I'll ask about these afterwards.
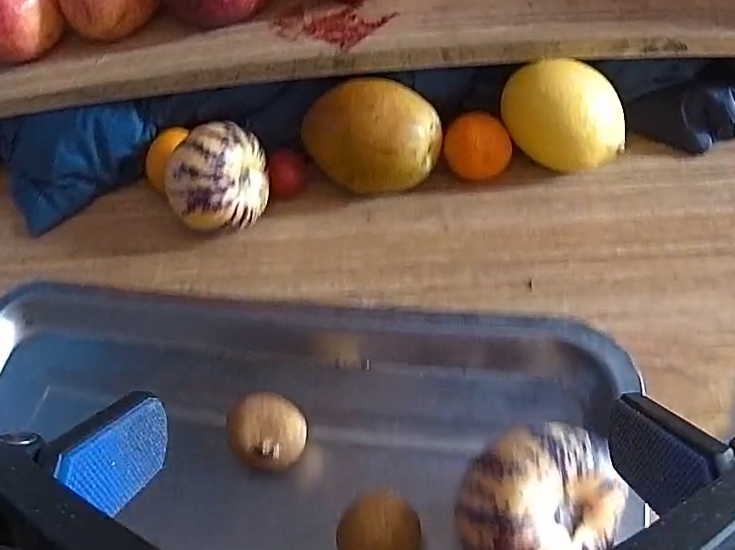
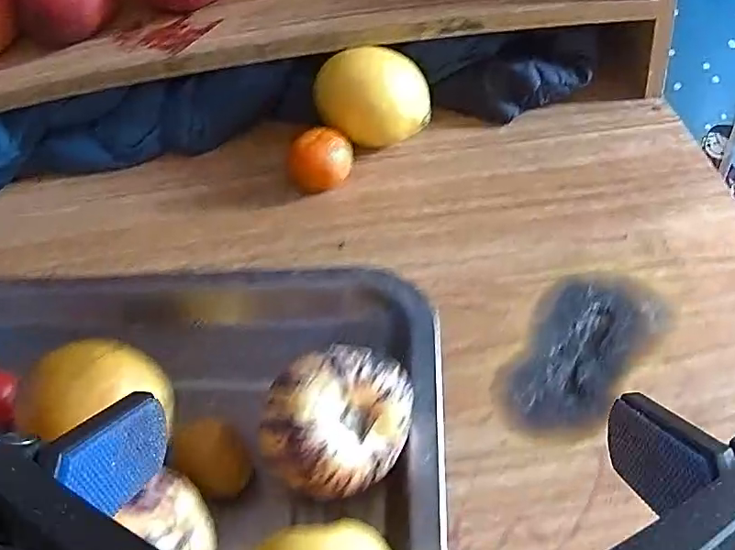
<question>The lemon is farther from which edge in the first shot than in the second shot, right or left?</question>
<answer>Left</answer>
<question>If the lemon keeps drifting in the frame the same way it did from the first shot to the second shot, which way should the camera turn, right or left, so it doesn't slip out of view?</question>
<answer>Left</answer>
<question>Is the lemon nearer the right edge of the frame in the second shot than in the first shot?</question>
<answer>No</answer>
